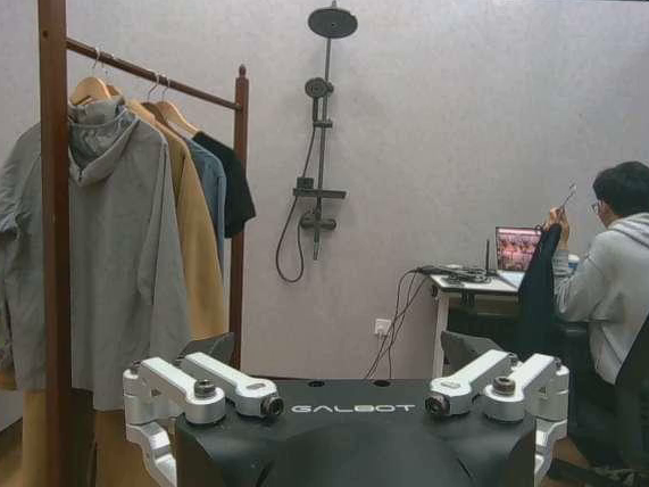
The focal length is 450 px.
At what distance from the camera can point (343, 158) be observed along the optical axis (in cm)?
242.3

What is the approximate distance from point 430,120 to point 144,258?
73.80 inches

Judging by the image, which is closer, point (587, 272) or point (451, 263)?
point (587, 272)

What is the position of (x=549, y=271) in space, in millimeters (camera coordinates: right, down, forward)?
(774, 96, 1552)

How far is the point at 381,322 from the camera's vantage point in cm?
251.2

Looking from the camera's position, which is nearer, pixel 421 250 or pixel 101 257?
pixel 101 257

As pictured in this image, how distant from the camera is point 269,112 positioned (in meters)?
2.41

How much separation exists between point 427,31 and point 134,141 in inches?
75.18

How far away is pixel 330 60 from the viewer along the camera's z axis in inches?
93.39

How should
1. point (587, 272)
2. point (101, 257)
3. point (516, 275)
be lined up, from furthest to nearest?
1. point (516, 275)
2. point (587, 272)
3. point (101, 257)

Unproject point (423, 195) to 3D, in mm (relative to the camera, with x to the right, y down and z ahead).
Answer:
(535, -260, 2434)

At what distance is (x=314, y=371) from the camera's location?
254.3cm

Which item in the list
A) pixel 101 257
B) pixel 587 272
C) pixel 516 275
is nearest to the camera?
pixel 101 257

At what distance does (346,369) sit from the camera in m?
2.55

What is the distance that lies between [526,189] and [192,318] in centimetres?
202.4

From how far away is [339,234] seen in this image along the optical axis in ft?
8.10

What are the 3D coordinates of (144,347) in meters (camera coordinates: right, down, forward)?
(-0.394, 0.229, 0.980)

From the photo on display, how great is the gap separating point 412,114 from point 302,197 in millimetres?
730

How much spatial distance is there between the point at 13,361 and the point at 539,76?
2.55 metres

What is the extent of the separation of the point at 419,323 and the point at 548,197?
967 millimetres

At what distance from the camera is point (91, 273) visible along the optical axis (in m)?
0.99

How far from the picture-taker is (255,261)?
249.4 cm

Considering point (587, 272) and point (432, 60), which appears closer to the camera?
point (587, 272)
